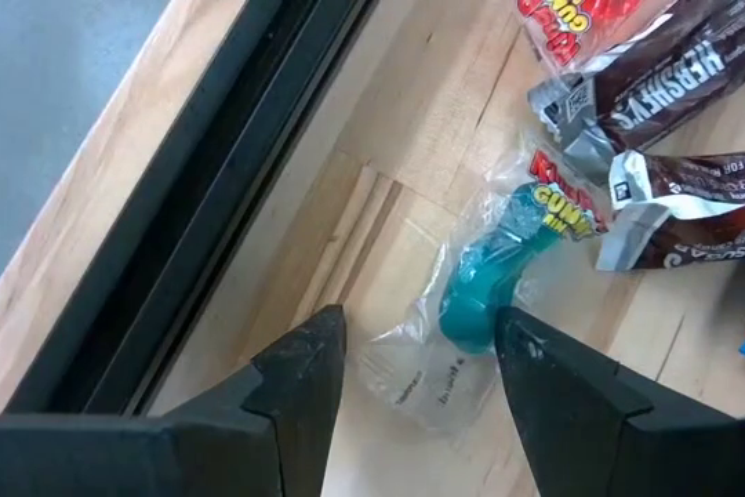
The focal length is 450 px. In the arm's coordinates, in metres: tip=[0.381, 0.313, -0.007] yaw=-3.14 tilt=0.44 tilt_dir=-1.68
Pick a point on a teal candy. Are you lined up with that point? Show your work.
Teal candy: pixel (494, 260)
Spot straight below the gripper: (426, 330)
Gap right in the picture ≈ 0.015 m
Gap up in the picture ≈ 0.017 m
Picture right, in the arm's axes = (cos(yaw), sin(yaw)) = (cos(-3.14), sin(-3.14)) = (-1.000, -0.002)
Picture up, in the arm's axes = (-sin(yaw), cos(yaw)) = (0.002, -1.000)
Move = gap right × picture right + gap up × picture up = 0.015 × (-1.000, -0.002) + 0.017 × (0.002, -1.000) = (-0.015, -0.017) m
New position = tip + move = (0.381, 0.313) + (-0.015, -0.017) = (0.366, 0.296) m
Length of the move = √((-0.015)² + (-0.017)²) = 0.023 m
Lined up (within 0.02 m)? 0.023 ≥ 0.02, so no
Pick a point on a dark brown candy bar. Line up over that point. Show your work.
Dark brown candy bar: pixel (718, 207)
Spot straight below the gripper: (426, 330)
Gap right in the picture ≈ 0.061 m
Gap up in the picture ≈ 0.027 m
Picture right, in the arm's axes = (cos(yaw), sin(yaw)) = (cos(-3.14), sin(-3.14)) = (-1.000, -0.002)
Picture up, in the arm's axes = (-sin(yaw), cos(yaw)) = (0.002, -1.000)
Move = gap right × picture right + gap up × picture up = 0.061 × (-1.000, -0.002) + 0.027 × (0.002, -1.000) = (-0.061, -0.027) m
New position = tip + move = (0.381, 0.313) + (-0.061, -0.027) = (0.320, 0.286) m
Length of the move = √((-0.061)² + (-0.027)²) = 0.067 m
Lined up before moving (within 0.02 m)? 0.067 ≥ 0.02, so no
